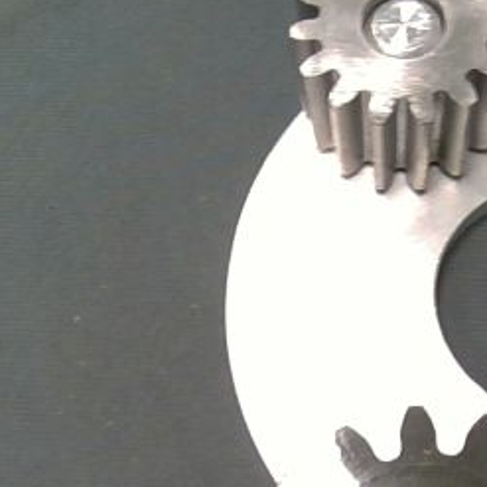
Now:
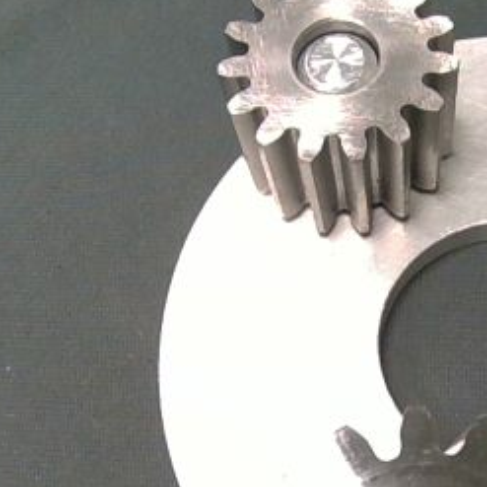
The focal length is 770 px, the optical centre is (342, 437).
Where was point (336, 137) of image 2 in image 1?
[405, 100]
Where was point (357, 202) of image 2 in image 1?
[418, 161]
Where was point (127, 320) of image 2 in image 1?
[191, 272]
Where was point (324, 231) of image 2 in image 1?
[381, 188]
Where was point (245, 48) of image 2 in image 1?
[315, 11]
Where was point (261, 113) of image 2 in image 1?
[333, 76]
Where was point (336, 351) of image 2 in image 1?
[394, 303]
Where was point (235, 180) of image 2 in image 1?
[296, 135]
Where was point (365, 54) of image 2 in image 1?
[431, 18]
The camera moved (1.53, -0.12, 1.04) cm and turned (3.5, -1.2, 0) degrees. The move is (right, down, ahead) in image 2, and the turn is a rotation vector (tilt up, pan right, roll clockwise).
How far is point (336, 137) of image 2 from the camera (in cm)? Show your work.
Match in image 1: (405, 100)
Lens distortion: small
Without the rotation = (405, 100) rotated by (-3.5, 1.2, 0) degrees = (420, 154)
Parallax in x = 420 - 336 = 84 px
Pixels from centre = 420 - 342 = 78 px
Depth = (focal length * move right - pixels from centre * move ahead) / parallax = (770 * 1.53 - 78 * 1.04) / 84 = (1178.1 - 81.12) / 84 = 1096.98 / 84 = 13.1 cm
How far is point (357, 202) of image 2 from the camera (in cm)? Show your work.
Match in image 1: (418, 161)
Lens distortion: small
Without the rotation = (418, 161) rotated by (-3.5, 1.2, 0) degrees = (433, 212)
Parallax in x = 433 - 357 = 76 px
Pixels from centre = 433 - 342 = 91 px
Depth = (focal length * move right - pixels from centre * move ahead) / parallax = (770 * 1.53 - 91 * 1.04) / 76 = (1178.1 - 94.64) / 76 = 1083.46 / 76 = 14.3 cm
